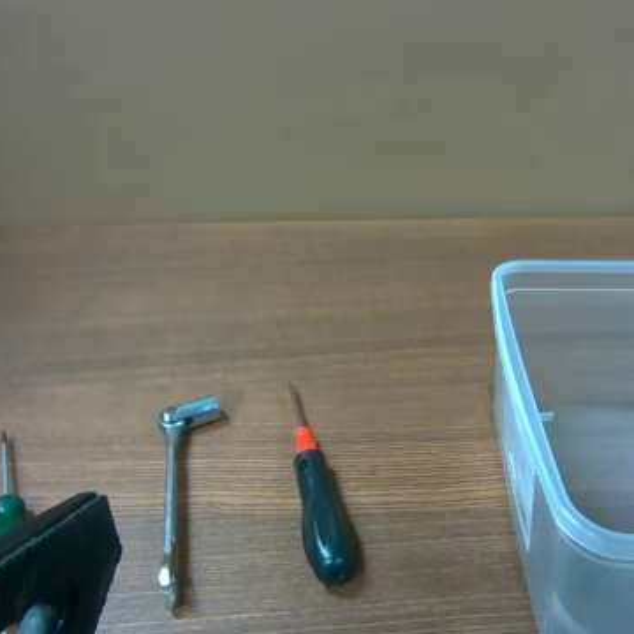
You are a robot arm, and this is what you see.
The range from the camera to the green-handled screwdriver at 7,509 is 28.4 centimetres.
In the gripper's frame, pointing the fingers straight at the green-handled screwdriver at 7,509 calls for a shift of 19.2 centimetres left and 13.9 centimetres down.
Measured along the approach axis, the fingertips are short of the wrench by 21.7 centimetres.
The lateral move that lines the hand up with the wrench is 12.2 centimetres left.
